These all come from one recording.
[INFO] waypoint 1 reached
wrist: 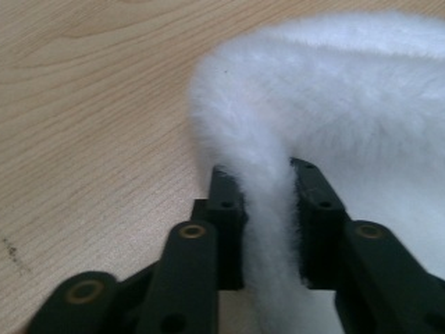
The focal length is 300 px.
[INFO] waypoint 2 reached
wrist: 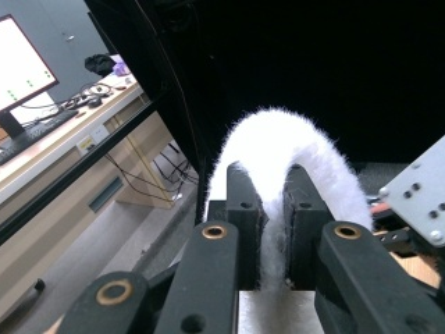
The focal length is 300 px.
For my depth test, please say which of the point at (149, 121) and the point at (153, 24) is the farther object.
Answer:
The point at (149, 121) is further away.
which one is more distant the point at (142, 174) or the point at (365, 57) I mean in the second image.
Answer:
I think the point at (142, 174).
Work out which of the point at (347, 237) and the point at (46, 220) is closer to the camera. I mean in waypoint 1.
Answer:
It looks like the point at (347, 237) is nearer.
